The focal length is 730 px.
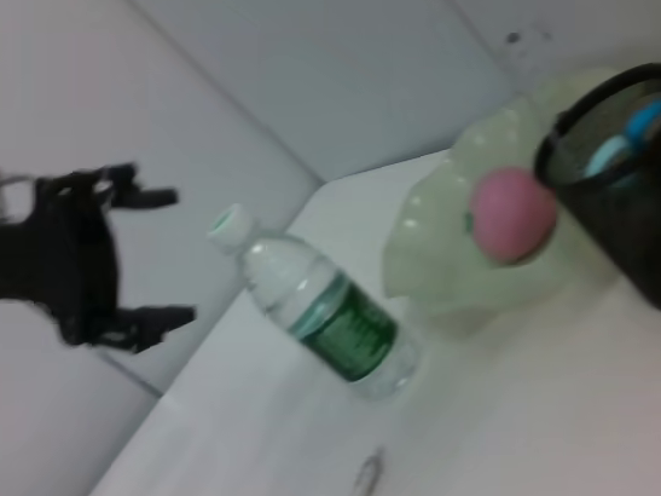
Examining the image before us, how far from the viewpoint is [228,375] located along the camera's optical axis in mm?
792

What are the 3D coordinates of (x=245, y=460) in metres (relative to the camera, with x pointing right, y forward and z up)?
(-0.072, 0.630, -0.181)

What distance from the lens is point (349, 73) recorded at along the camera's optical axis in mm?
781

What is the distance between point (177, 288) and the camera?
934 mm

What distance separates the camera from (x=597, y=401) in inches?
15.08

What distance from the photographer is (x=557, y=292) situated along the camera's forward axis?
1.548 ft

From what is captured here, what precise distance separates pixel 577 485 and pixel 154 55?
0.75 m

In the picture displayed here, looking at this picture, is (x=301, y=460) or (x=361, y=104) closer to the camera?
(x=301, y=460)

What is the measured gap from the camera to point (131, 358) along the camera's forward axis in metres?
0.91

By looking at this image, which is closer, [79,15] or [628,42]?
[628,42]

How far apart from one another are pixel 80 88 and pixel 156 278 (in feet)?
0.80

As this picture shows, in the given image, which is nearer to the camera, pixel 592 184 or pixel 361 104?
pixel 592 184

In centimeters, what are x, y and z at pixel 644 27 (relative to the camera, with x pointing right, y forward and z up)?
(22.3, 51.9, 15.7)

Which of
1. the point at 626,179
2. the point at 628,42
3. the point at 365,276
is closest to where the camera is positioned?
the point at 626,179

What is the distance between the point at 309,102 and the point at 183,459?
0.42m

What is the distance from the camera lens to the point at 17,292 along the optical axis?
47.2cm

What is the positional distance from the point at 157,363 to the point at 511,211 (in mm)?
577

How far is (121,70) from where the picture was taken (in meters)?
0.90

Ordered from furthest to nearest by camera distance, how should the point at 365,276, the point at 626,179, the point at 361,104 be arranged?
1. the point at 361,104
2. the point at 365,276
3. the point at 626,179

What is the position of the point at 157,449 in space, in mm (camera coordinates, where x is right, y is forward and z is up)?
(-186, 799, -217)

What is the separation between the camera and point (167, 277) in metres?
0.93

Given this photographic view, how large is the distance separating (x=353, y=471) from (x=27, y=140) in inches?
22.47

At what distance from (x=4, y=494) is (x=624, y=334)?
707 mm
